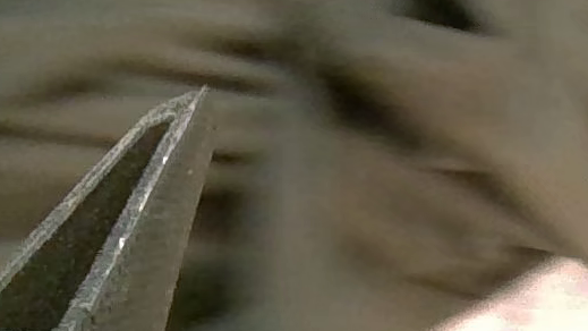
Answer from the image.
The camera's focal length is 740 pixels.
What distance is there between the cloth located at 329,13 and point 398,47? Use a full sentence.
The 3D distance between the cloth located at 329,13 and point 398,47 comes to 1.0 inches.

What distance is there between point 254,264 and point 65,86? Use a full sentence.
The actual distance between point 254,264 and point 65,86 is close to 3.1 inches.

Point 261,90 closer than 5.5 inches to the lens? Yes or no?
No.

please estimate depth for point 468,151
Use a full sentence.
Along the camera's viewing axis, point 468,151 is 9.7 inches out.

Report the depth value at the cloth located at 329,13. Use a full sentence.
From the viewpoint of this photo, the cloth located at 329,13 is 9.8 inches away.

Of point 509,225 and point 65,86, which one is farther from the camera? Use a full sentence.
Between point 65,86 and point 509,225, the more distant from the lens is point 509,225.

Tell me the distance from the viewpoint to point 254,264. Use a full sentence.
Seen from the camera, point 254,264 lies at a depth of 9.7 inches.

